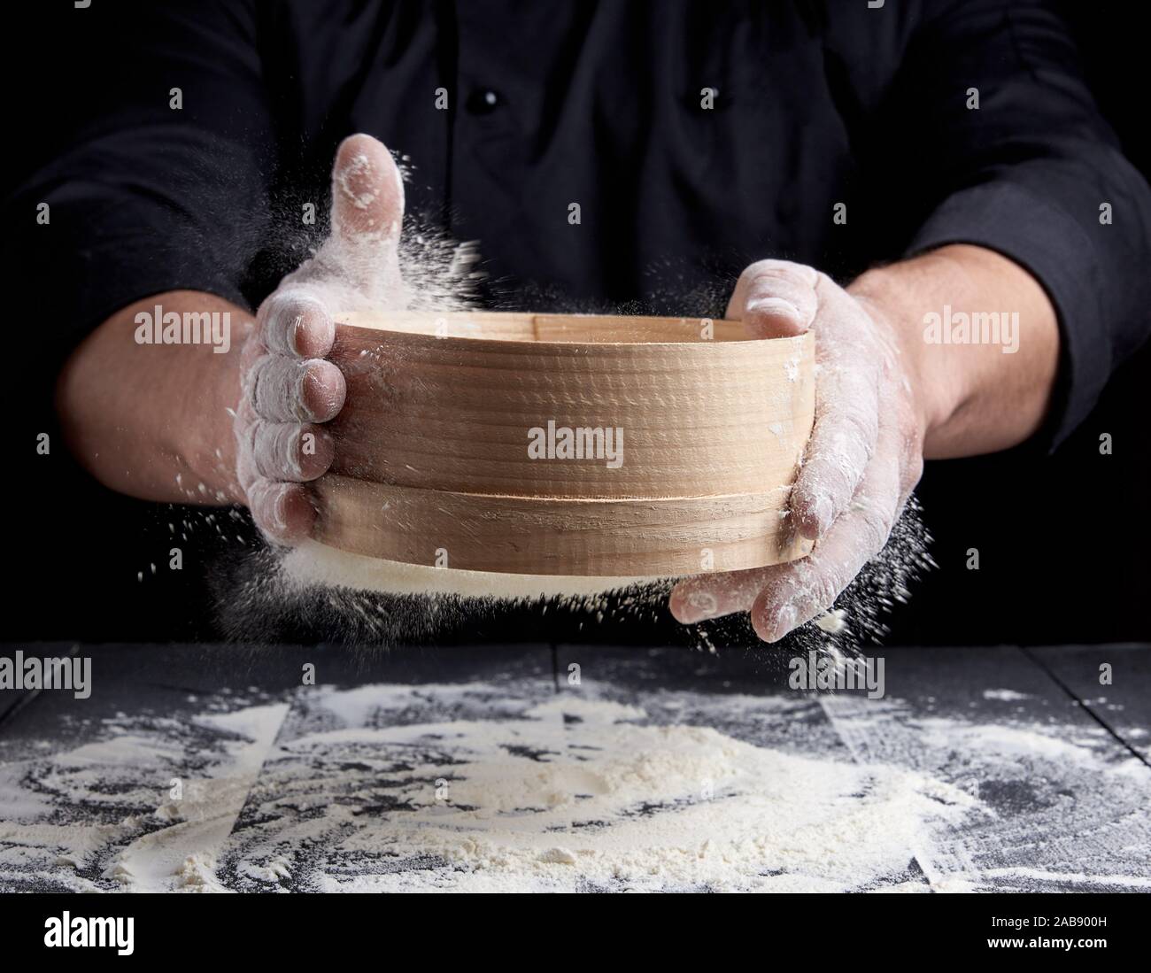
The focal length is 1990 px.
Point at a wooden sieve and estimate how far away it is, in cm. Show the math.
Location: (567, 444)
Edge pixels: (338, 440), (805, 444)
Span in pixels = √((805 - 338)² + (444 - 440)²) = 467 px
Real span ≈ 20.0 cm
Depth = focal length × real span / span in pixels = 1990 × 20.0 / 467 = 85.2 cm
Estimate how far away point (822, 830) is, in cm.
100.8
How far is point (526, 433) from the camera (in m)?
0.840
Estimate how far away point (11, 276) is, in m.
1.234
